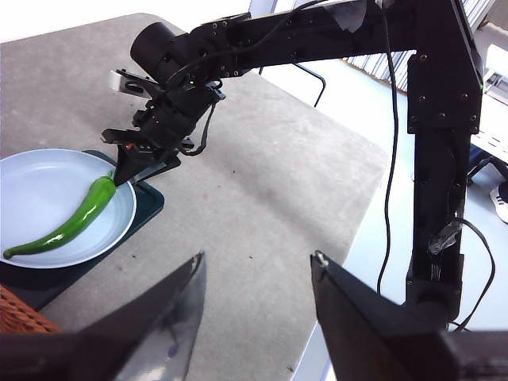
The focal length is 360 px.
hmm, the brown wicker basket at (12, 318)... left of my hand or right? Hmm, left.
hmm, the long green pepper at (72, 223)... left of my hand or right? Hmm, left.
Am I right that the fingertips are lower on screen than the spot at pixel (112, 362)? No.
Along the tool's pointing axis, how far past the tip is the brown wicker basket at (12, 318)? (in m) Close to 0.19 metres.
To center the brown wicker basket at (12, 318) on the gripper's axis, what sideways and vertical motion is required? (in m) It's 0.25 metres to the left and 0.17 metres down.
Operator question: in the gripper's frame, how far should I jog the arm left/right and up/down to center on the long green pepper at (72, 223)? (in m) In gripper coordinates, pointing the fingers straight at the long green pepper at (72, 223) calls for a shift of 0.25 metres to the left and 0.13 metres down.
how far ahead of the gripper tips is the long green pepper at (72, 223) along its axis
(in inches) That'd be 13 inches.
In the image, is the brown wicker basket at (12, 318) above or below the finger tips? The brown wicker basket at (12, 318) appears below the finger tips in the image.
